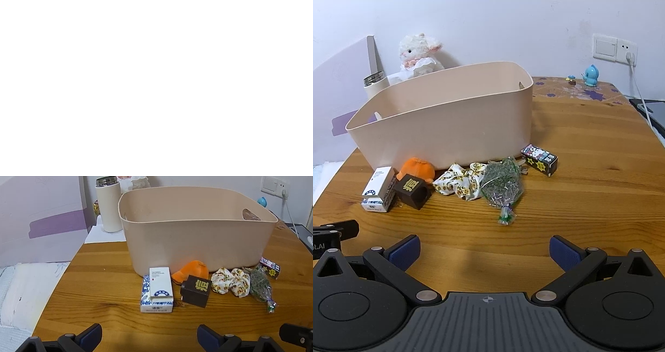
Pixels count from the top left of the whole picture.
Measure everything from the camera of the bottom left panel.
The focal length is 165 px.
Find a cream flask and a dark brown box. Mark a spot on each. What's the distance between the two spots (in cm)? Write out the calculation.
Cream flask: at (109, 205), depth ≈ 37.1 cm
Dark brown box: at (196, 290), depth ≈ 23.3 cm
Offset in the image plane ≈ 27.4 cm
Depth offset = 37.1 − 23.3 = 13.8 cm
Distance = √(offset in the image plane² + depth offset²) = √(27.4² + 13.8²) = 30.7 cm
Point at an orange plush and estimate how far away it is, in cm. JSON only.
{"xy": [190, 273], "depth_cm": 25.4}
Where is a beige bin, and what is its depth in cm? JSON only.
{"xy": [196, 240], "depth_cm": 22.6}
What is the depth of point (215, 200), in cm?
36.4
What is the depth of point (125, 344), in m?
0.217
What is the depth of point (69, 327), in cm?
23.9
